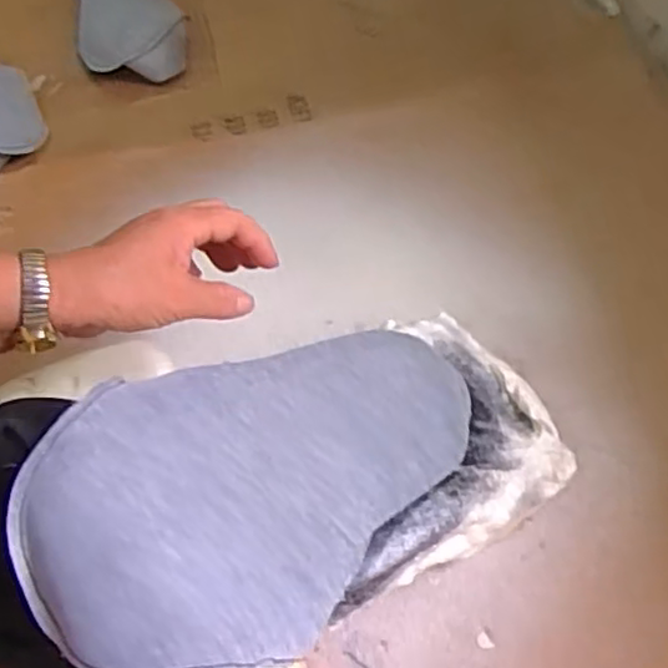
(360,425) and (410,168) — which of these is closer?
(360,425)

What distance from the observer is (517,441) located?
20.33 inches

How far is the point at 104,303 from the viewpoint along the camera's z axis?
1.352 feet

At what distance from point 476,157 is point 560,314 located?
0.18 metres

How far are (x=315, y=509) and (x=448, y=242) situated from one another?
0.33 metres

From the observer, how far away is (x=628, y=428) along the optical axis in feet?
1.97

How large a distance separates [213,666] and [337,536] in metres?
0.09

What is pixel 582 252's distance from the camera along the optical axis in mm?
671

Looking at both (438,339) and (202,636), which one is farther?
(438,339)

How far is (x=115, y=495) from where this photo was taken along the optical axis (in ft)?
1.32

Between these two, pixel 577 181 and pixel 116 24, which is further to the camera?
pixel 116 24

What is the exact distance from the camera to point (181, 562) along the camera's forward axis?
15.47 inches

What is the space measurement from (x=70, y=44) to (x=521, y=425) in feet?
2.31

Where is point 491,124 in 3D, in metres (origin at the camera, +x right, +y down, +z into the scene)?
(0.149, -0.198, 0.757)

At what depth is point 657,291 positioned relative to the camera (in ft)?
2.13

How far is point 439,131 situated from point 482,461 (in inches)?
14.92

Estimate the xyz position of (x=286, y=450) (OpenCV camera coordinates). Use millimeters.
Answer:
(-27, 67, 453)

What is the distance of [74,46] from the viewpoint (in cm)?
90.7

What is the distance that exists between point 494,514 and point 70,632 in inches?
9.79

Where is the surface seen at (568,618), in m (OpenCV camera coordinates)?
(0.154, 0.187, 0.530)

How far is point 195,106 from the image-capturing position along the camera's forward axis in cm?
84.6

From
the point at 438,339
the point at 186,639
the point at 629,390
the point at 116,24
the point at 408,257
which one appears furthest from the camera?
the point at 116,24

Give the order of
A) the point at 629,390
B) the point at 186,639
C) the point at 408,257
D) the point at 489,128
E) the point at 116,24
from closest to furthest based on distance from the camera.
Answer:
the point at 186,639 < the point at 629,390 < the point at 408,257 < the point at 489,128 < the point at 116,24
